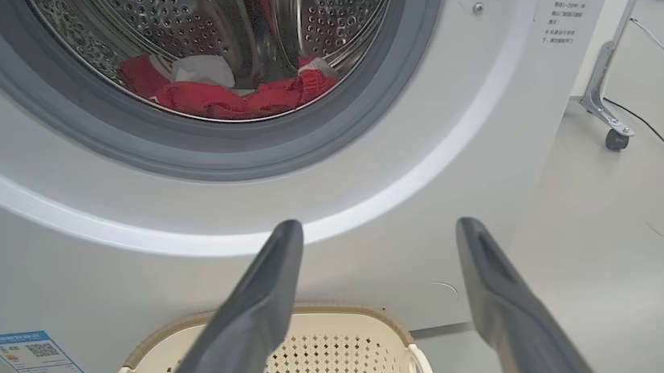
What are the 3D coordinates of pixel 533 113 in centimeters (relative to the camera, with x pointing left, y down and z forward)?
(-17.3, -6.3, 31.9)

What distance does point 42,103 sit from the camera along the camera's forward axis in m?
0.298

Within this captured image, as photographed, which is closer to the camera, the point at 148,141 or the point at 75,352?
the point at 148,141

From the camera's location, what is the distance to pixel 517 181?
0.373 m

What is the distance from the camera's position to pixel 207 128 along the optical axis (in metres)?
0.328

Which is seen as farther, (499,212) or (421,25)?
(499,212)

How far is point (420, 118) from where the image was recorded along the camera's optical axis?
326mm

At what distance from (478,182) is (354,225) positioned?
0.129m

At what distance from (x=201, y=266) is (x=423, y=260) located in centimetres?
24.0

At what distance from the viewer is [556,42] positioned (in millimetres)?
279

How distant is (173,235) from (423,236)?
25.1cm

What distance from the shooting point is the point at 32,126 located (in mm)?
310

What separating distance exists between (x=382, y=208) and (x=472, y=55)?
0.161 metres

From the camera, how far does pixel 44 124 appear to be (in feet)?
1.021

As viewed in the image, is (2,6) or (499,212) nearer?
(2,6)

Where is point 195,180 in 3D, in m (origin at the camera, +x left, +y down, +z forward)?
(0.118, -0.006, 0.356)

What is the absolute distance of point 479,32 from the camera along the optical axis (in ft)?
0.927

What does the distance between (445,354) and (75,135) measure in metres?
0.516

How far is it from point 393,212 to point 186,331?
251 millimetres

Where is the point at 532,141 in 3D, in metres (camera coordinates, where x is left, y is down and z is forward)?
(-0.183, -0.041, 0.341)

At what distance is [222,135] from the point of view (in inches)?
13.14
